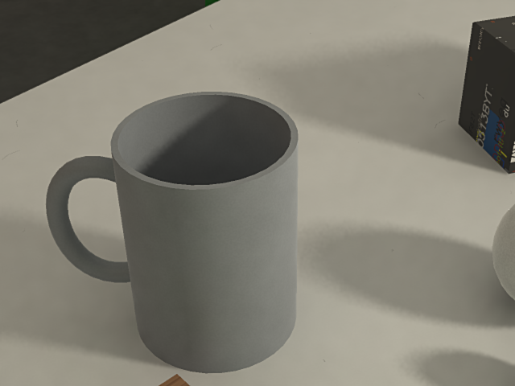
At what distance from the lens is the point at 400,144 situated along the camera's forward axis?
0.524 m

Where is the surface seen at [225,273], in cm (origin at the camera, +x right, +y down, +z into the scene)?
(-1.3, 3.3, 33.4)

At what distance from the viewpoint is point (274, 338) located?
0.371 meters

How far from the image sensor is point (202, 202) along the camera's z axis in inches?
12.28

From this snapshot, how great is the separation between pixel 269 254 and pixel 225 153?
68 mm

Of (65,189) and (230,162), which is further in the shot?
(230,162)

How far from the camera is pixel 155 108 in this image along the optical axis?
0.364 m

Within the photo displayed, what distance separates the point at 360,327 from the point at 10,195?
229 mm

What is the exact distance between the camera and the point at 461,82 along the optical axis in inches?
23.30

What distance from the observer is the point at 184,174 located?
15.44 inches

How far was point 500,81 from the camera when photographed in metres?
0.481

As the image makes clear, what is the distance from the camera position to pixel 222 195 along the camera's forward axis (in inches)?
12.25

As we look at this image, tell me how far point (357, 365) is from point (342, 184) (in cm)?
14.5

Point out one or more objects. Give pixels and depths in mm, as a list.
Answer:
- mug (199, 236): 321 mm

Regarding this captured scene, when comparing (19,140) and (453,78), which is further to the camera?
(453,78)

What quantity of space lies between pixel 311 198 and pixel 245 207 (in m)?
0.163

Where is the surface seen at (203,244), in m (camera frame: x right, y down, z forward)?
(-0.022, 0.021, 0.324)

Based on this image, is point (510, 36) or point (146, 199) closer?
point (146, 199)
